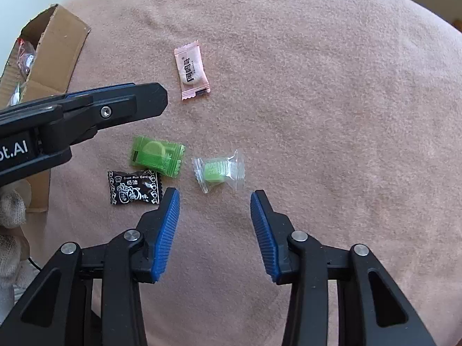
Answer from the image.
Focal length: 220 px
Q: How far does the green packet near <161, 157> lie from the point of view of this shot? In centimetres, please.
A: 15.4
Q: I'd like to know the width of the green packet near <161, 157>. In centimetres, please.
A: 2.2
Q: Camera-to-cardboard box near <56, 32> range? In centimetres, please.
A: 17.5
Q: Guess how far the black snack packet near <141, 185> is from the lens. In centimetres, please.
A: 15.5
